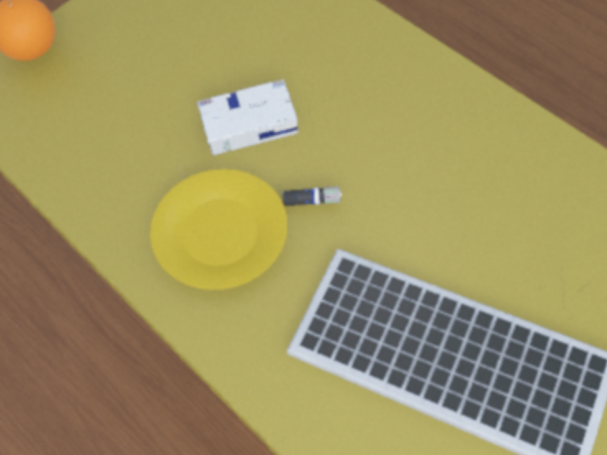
**What distance separates the box at (248, 117) from the camera, in cm? Answer in JSON.**
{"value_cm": 89.1}

**If I'm looking through this camera, how far away is the keyboard at (459, 361), in cm? Answer in JSON.**
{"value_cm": 74.7}

**Quick one: the battery at (310, 197) or the surface at (416, 394), which is farther out from the camera? Answer in JSON.**
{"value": "battery at (310, 197)"}

**i need the depth for the plate at (218, 229)
Measure in cm. Answer in JSON.**
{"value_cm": 84.5}

**What's the distance to the surface at (256, 223) from the camera position, in cm? Answer in JSON.**
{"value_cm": 84.8}

